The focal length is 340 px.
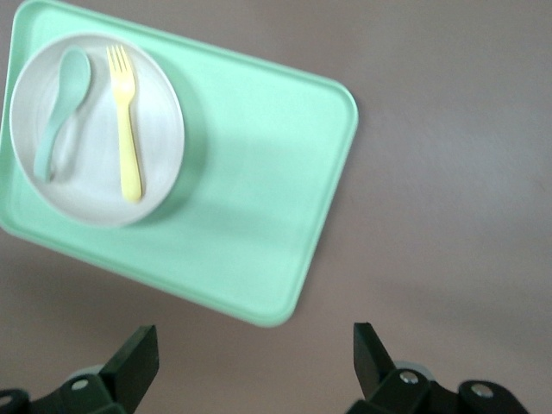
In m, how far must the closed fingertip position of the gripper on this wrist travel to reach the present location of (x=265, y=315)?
0.217

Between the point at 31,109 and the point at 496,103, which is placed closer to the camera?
the point at 496,103

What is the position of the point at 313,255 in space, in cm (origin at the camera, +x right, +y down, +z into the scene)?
(3.8, 5.1, 35.9)

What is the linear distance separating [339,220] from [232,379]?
231 millimetres

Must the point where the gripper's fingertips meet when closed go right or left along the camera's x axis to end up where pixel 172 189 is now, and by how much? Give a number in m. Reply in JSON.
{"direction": "left", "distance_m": 0.105}

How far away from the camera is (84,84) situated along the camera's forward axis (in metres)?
0.345

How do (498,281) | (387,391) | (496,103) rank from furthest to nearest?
(498,281)
(496,103)
(387,391)

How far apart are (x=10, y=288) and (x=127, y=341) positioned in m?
0.405

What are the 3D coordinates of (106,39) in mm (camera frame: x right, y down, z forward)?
(-170, -168, 328)

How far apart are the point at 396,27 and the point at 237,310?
334mm

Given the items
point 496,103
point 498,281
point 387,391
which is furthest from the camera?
point 498,281

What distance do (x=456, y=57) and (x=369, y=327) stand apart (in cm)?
28.5

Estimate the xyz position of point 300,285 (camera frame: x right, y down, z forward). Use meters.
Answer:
(0.024, 0.083, 0.361)

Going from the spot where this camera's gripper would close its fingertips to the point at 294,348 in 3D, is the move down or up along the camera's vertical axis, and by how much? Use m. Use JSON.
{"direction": "down", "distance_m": 0.099}

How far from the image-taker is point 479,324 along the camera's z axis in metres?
0.345

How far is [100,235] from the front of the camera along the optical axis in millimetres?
390

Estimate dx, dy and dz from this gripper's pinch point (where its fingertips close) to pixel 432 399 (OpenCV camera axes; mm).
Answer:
(56, -3, -67)

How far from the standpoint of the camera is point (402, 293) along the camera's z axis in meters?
0.351

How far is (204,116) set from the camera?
1.147 feet

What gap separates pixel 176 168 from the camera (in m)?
0.339

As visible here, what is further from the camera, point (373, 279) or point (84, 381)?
point (373, 279)

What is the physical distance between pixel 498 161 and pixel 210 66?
300 mm

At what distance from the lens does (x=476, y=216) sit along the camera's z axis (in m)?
0.328

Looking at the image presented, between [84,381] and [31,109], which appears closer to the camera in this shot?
[84,381]

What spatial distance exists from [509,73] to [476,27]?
5.2 centimetres

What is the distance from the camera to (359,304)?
0.360 m

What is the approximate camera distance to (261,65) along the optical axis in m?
0.331
